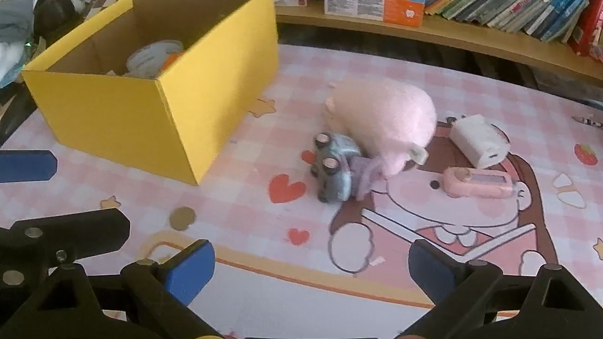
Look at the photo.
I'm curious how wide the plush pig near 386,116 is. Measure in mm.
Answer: Close to 71 millimetres.
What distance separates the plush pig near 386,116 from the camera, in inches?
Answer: 11.0 inches, roughly.
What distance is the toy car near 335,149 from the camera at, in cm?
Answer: I'd estimate 28.6 centimetres.
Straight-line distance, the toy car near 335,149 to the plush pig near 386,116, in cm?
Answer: About 5.1 centimetres apart.
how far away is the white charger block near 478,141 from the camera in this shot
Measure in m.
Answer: 0.309 metres from the camera.
